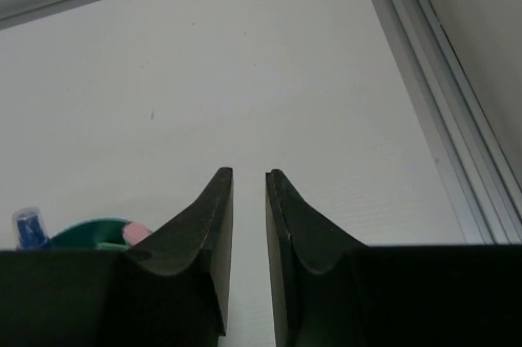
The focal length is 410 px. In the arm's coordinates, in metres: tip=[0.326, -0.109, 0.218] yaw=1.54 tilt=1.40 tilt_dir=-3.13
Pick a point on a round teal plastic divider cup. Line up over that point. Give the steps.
Round teal plastic divider cup: at (86, 234)
Spot straight below the gripper: (320, 282)
Offset right in the image ≈ -0.176 m
Offset up in the image ≈ 0.032 m
Image right, in the arm's axes = (cos(yaw), sin(yaw)) = (cos(1.54), sin(1.54)) = (0.031, 1.000)
Image up, in the arm's axes = (-sin(yaw), cos(yaw)) = (-1.000, 0.031)
Move = offset right × image right + offset up × image up = -0.176 × (0.031, 1.000) + 0.032 × (-1.000, 0.031) = (-0.037, -0.175) m
Goal = tip + move = (0.326, -0.109) + (-0.037, -0.175) = (0.289, -0.284) m
Distance to move = √((-0.037)² + (-0.175)²) = 0.179 m
Lined up to begin with (within 0.02 m)? 0.179 ≥ 0.02, so no
